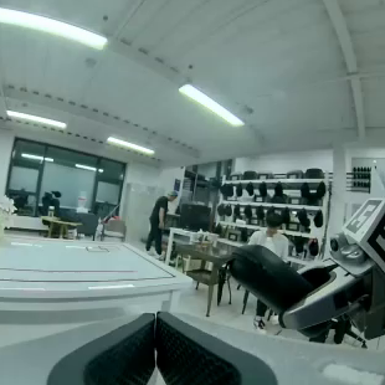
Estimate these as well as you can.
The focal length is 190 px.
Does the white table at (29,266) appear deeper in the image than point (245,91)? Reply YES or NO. NO
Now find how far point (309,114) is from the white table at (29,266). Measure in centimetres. About 374.4 cm, straight-line.
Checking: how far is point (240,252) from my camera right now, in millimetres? Somewhere near 217 mm.
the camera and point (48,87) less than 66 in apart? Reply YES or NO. NO
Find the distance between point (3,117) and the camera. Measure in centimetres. Estimated at 313.6 cm.
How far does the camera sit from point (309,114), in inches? I'd say 112.4 in.
